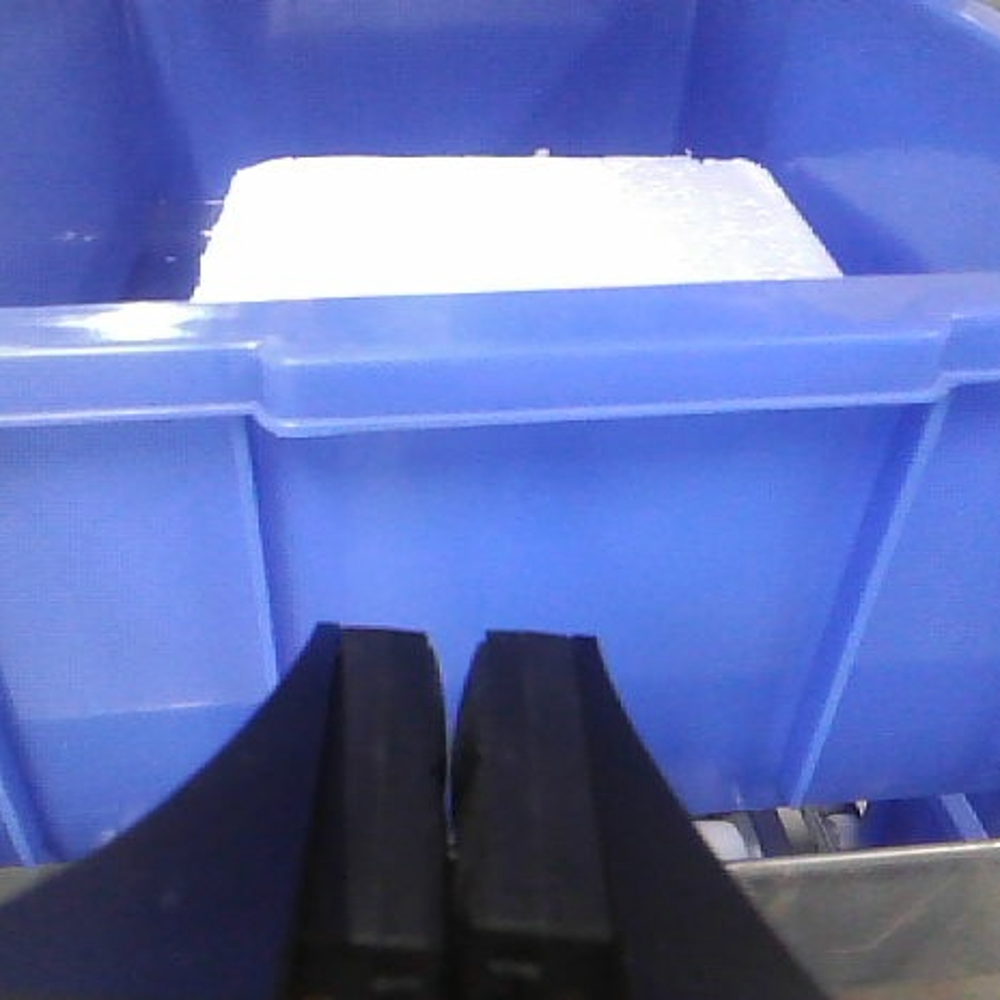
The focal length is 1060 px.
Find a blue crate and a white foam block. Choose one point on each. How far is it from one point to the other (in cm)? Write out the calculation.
Blue crate: at (468, 520), depth ≈ 22.7 cm
White foam block: at (511, 227), depth ≈ 45.2 cm
Difference in the image plane ≈ 11.7 cm
Depth difference = 45.2 − 22.7 = 22.5 cm
Total distance = √(difference in the image plane² + depth difference²) = √(11.7² + 22.5²) = 25.4 cm
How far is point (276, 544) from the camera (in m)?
0.227
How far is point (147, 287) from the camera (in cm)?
55.5
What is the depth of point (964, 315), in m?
0.194
